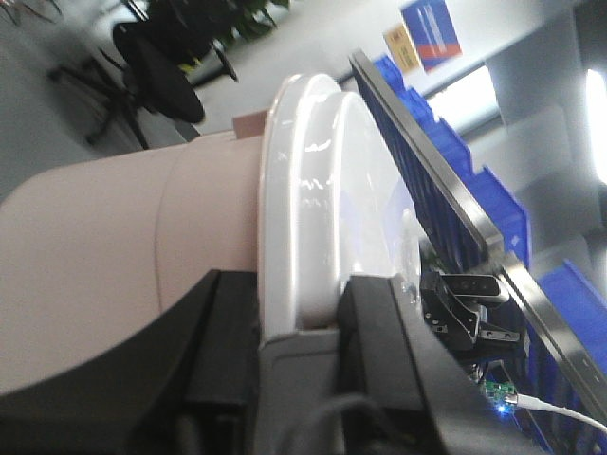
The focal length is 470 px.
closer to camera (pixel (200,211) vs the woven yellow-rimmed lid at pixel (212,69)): Not in this picture.
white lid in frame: Yes.
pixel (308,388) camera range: 8.4 centimetres.
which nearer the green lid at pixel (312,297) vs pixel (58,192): Green lid not found.
